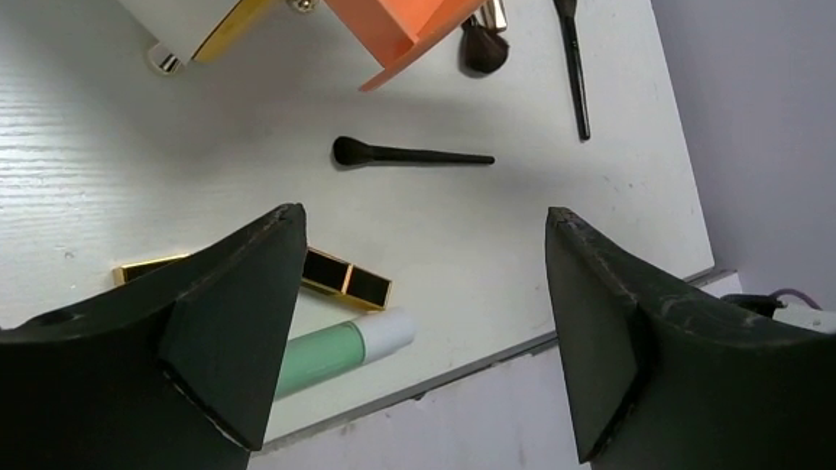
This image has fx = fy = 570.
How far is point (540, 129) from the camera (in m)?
0.609
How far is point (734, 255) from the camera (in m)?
0.840
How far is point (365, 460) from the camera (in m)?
0.390
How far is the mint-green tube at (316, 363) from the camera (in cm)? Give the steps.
Real size ≈ 3.1 cm
Opposite edges: (305, 334), (323, 379)
Size in the image = sqrt((323 - 305)^2 + (379 - 334)^2) = 48 px
Depth = focal length * real size / size in the image = 570 * 3.1 / 48 = 36.8 cm
